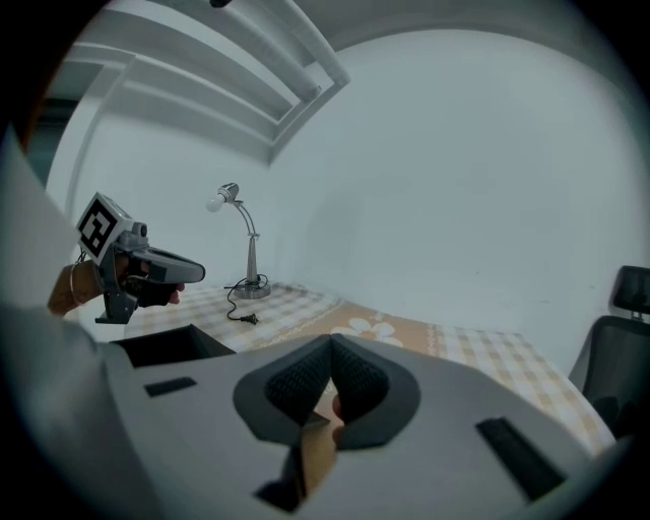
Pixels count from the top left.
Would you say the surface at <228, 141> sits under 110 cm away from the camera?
yep
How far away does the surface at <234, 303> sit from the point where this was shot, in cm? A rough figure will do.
roughly 46 cm
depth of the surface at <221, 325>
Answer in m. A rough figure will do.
roughly 0.33 m
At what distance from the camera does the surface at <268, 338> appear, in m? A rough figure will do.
roughly 0.31 m
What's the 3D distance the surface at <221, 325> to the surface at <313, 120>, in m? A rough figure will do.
roughly 0.99 m
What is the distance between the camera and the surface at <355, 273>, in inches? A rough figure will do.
roughly 22 in
